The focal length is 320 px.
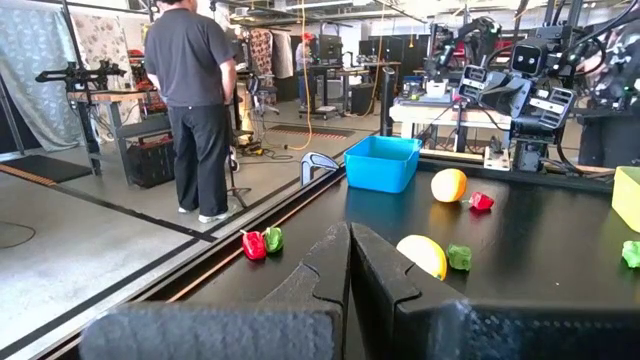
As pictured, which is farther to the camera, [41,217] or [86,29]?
[86,29]

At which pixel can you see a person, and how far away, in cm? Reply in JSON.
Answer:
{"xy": [195, 91], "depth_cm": 182.6}

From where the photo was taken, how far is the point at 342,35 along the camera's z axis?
4.356 metres

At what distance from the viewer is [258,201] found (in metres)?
2.531

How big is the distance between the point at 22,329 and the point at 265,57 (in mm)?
3989

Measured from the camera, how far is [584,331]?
1.36 inches

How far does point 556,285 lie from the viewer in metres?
0.344

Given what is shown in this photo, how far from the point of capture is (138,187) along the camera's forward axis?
112.44 inches

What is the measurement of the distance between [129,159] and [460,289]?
3.153 meters

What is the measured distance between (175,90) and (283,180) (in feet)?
4.297

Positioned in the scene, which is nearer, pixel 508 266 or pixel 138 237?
pixel 508 266

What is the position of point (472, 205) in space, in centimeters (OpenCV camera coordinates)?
(25.0, 3.8, 53.6)

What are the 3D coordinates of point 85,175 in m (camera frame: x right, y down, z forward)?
(-2.359, -0.072, 3.199)

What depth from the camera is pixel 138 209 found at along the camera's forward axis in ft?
8.002

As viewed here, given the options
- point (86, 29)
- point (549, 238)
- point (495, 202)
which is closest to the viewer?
point (549, 238)

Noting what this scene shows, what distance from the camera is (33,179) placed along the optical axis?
10.047ft

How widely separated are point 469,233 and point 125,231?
227.2cm

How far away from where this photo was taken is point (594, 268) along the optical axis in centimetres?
37.1
